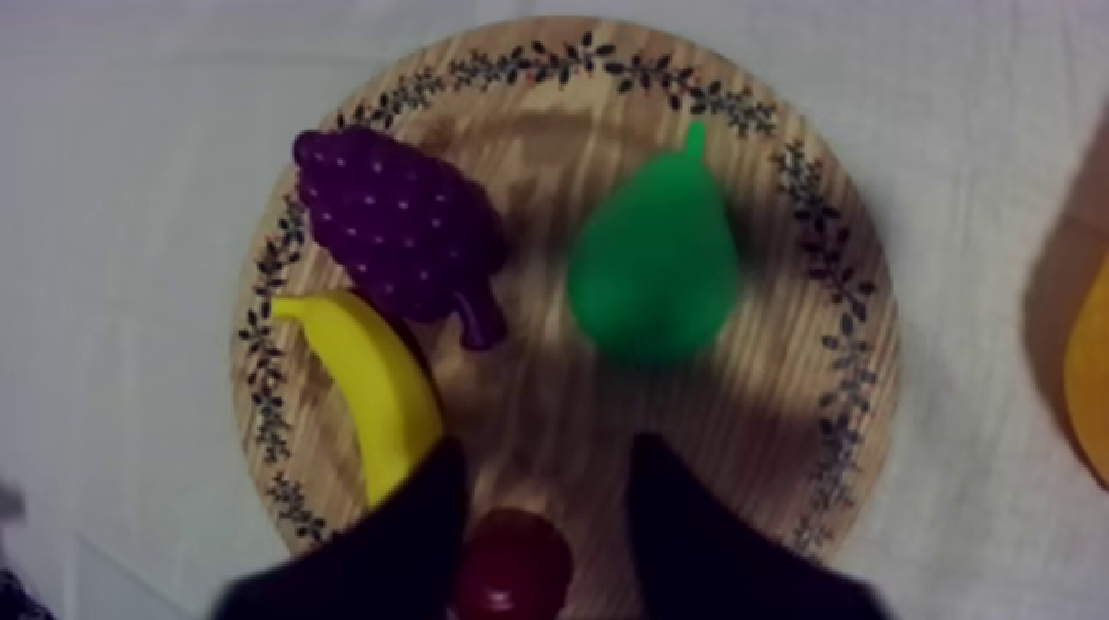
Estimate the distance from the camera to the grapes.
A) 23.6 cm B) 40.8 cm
A
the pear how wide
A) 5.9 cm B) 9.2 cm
A
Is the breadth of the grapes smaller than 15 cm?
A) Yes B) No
A
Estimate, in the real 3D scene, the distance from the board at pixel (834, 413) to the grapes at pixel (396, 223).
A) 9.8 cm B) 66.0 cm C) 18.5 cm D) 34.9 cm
C
